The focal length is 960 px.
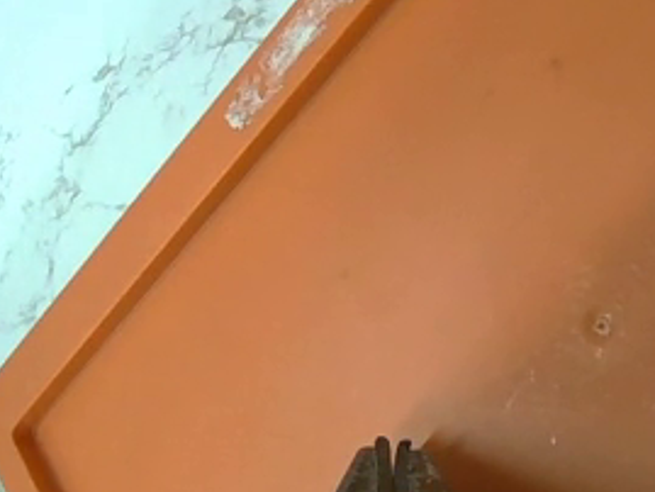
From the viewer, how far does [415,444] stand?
151 mm

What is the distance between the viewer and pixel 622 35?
14.3cm

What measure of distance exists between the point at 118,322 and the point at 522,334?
0.278 ft

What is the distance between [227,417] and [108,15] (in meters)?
0.30

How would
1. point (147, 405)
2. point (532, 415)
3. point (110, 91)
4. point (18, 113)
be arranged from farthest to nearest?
point (18, 113), point (110, 91), point (147, 405), point (532, 415)

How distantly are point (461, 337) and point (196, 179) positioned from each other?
61 millimetres

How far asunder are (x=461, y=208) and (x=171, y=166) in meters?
0.06

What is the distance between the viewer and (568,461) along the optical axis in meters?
0.14

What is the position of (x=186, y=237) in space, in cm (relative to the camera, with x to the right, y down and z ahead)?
(-2.6, -0.1, 18.3)

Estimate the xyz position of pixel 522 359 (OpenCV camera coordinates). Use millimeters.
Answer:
(30, 17, 143)

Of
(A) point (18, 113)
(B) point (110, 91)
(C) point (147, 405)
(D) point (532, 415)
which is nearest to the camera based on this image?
(D) point (532, 415)

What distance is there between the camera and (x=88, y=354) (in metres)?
0.19

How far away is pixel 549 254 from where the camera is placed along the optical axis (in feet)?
0.47

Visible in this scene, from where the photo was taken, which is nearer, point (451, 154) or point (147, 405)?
point (451, 154)

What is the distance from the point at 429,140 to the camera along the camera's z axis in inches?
6.23

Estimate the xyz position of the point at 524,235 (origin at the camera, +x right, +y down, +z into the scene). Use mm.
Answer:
(31, -2, 146)

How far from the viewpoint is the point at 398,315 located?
0.513 feet

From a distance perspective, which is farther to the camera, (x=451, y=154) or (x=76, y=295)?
(x=76, y=295)

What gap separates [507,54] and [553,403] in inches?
2.19

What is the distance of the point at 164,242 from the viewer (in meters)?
0.18

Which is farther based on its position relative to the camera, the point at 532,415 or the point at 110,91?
the point at 110,91

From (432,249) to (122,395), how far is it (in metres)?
0.07

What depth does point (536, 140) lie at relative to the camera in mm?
148
